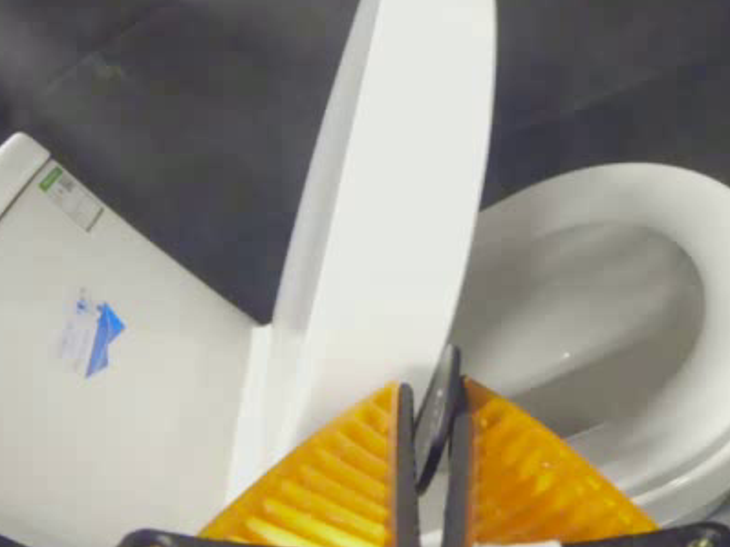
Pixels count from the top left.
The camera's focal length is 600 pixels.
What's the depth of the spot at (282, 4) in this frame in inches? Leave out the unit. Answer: 24.2
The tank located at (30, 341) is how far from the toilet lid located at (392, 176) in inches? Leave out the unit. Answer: 14.7
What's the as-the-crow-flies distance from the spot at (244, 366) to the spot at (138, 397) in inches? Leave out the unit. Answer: 5.5
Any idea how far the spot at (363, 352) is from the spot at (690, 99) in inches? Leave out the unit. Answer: 28.2
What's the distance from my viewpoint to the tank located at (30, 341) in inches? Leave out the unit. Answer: 15.6
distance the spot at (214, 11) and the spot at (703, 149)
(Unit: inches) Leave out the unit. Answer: 26.4
